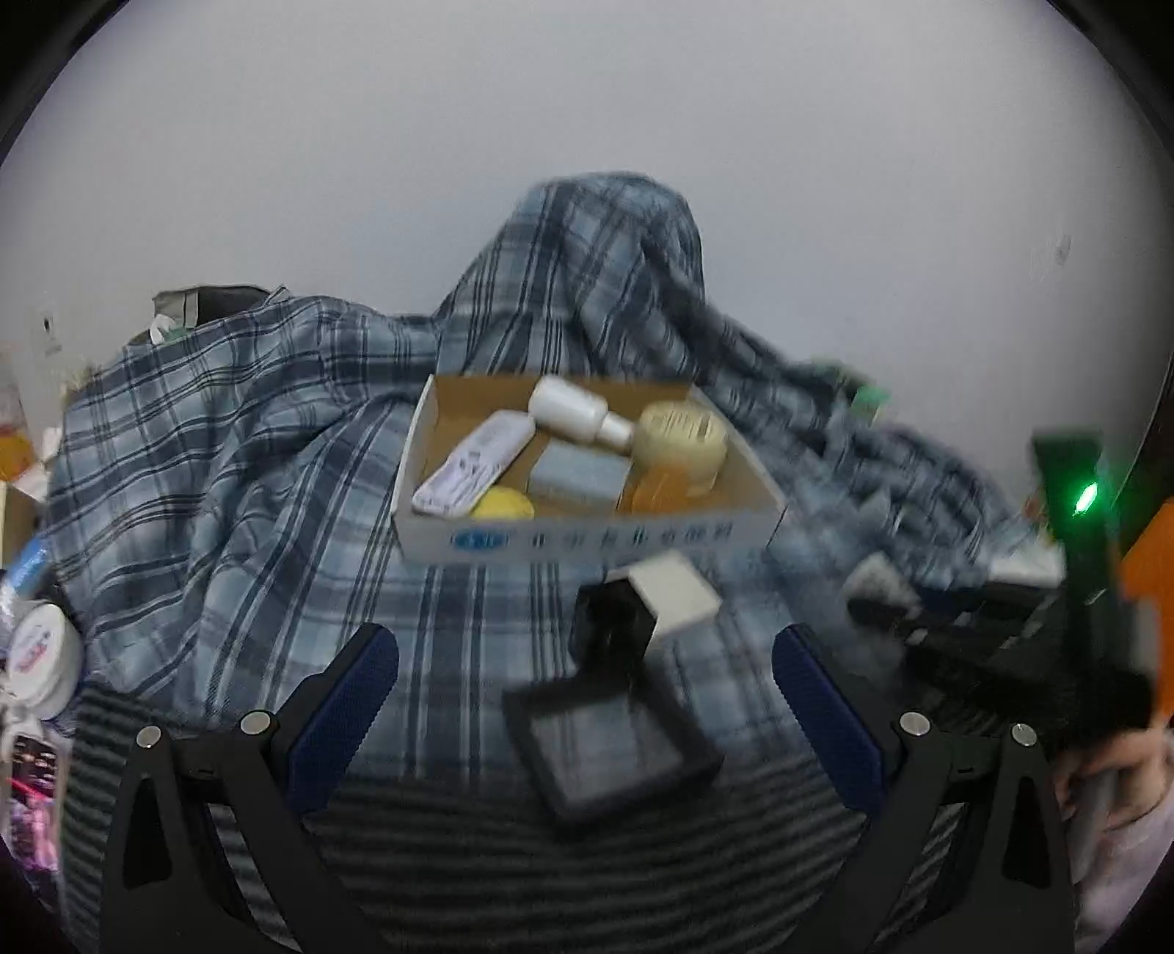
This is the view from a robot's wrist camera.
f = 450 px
The small grey box at (572, 475) is approximately 63 millimeters in width.
Given the white bottle at (564, 409) and the small grey box at (572, 475), the farther one from the lens is the white bottle.
The vector from the small grey box at (572, 475) to the white bottle at (564, 409) has a length of 76 millimeters.
Looking at the blue plaid cloth at (221, 534) and the yellow lid at (682, 435), the one further back is the yellow lid.
Taking depth into account, the blue plaid cloth at (221, 534) and the yellow lid at (682, 435) are 318 millimeters apart.
